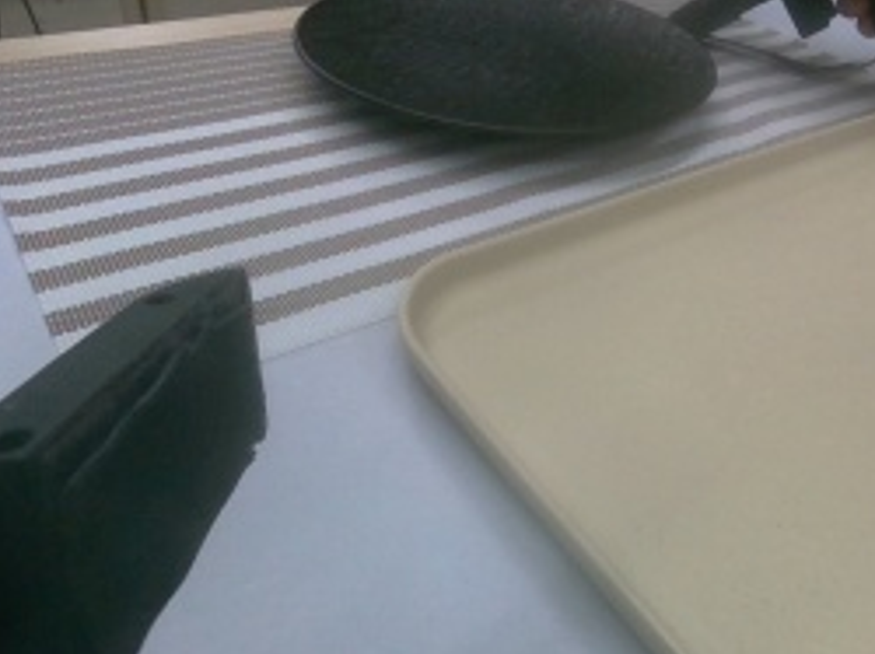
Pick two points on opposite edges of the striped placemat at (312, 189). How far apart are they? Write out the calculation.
Actual size ≈ 33.5 cm
Opposite edges: (10, 224), (793, 134)
Size in the image = sqrt((793 - 10)^2 + (224 - 134)^2) = 788 px
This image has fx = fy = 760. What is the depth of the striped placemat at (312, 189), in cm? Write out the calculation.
Distance from the camera = focal length * actual size / size in the image = 760 * 33.5 / 788 = 32.3 cm
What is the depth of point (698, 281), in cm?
26.6
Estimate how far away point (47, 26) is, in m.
1.273
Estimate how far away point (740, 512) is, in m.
0.188
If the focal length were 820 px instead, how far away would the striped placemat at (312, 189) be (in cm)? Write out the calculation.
Distance from the camera = focal length * actual size / size in the image = 820 * 33.5 / 788 = 34.9 cm
